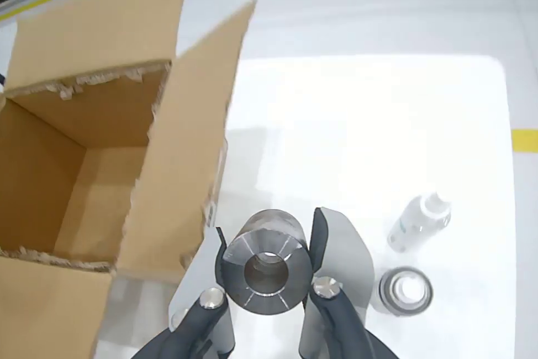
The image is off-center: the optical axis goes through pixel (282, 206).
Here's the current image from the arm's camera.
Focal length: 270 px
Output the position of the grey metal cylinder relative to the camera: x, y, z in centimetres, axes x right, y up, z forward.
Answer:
(-0.5, -2.3, 10.4)
